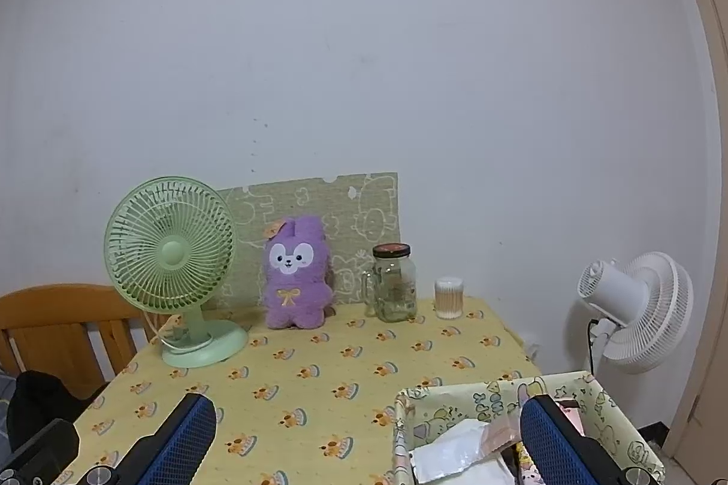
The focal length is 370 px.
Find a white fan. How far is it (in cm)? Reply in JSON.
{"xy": [639, 309], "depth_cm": 64.3}
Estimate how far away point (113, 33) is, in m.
0.571
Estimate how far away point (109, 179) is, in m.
0.696
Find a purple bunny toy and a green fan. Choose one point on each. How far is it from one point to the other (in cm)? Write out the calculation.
Purple bunny toy: pixel (298, 273), depth: about 69.3 cm
Green fan: pixel (171, 270), depth: about 49.6 cm
Difference in the image plane: about 16.0 cm
Depth difference = 69.3 - 49.6 = 19.7 cm
Straight-line distance = sqrt(difference in the image plane^2 + depth difference^2) = sqrt(16.0^2 + 19.7^2) = 25.4 cm
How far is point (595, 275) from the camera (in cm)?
67.8
